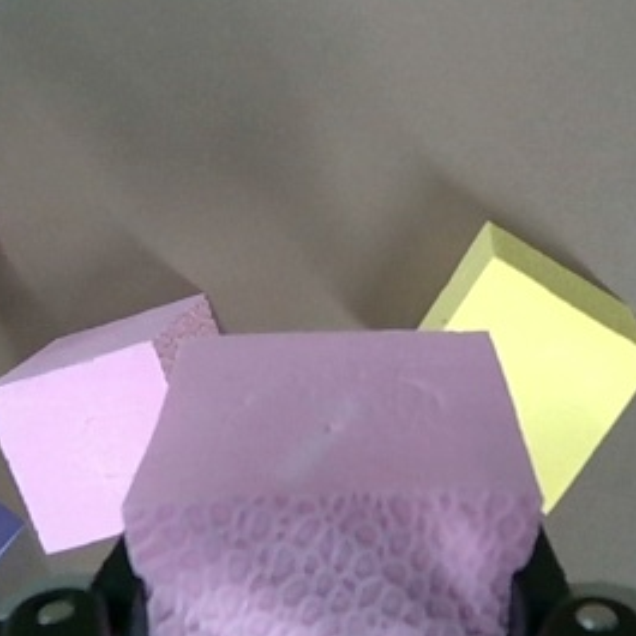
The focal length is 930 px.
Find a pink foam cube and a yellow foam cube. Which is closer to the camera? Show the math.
Pink foam cube: pixel (334, 502), depth ~ 12.4 cm
Yellow foam cube: pixel (574, 354), depth ~ 28.4 cm
Compare the depths: 12.4 < 28.4
Closer: pink foam cube
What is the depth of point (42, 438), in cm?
30.2
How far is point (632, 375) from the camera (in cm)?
28.4
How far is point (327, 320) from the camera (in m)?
0.351
